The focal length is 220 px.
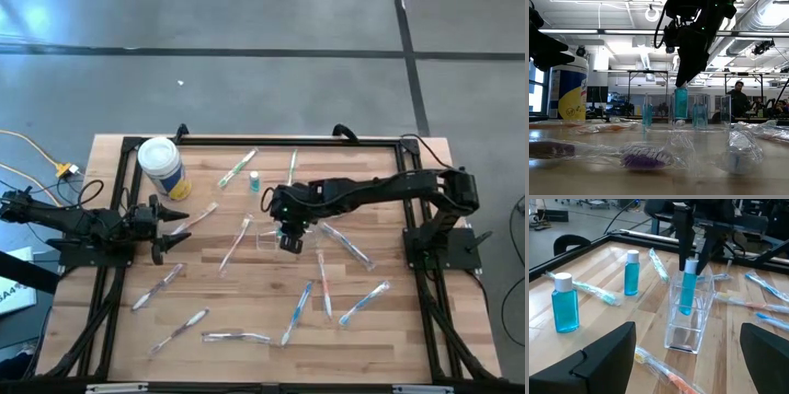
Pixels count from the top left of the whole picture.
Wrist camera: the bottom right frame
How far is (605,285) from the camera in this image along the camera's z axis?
497mm

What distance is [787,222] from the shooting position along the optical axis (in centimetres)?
161.3

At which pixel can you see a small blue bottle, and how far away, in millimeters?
(686, 291), 345 millimeters

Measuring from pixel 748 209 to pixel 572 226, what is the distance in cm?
344.2

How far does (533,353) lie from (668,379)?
18.4cm

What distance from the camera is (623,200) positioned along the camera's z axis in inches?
206.94

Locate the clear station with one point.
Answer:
(686, 319)

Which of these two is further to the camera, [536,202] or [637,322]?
[536,202]

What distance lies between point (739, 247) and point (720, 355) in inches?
21.31

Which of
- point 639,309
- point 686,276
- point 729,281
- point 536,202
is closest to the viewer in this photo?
point 686,276

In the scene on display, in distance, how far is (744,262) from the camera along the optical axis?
704 millimetres

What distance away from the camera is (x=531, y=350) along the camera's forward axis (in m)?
0.31

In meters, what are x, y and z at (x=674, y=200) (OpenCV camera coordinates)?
(0.021, -0.132, 0.306)

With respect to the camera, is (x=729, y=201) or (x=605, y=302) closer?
(x=729, y=201)

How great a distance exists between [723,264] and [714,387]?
1.628 feet

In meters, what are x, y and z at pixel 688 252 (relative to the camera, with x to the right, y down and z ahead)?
(0.046, -0.068, 0.346)

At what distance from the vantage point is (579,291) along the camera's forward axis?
461 millimetres

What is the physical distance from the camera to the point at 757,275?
0.64 metres

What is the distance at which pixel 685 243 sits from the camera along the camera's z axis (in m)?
0.34
